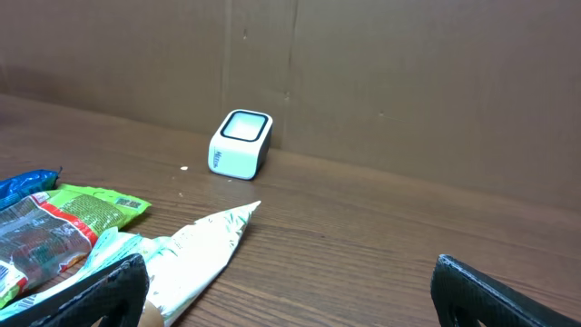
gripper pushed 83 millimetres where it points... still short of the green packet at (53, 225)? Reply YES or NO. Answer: YES
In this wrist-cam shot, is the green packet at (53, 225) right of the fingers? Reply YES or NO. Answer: NO
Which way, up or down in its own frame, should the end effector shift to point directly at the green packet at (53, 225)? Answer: down
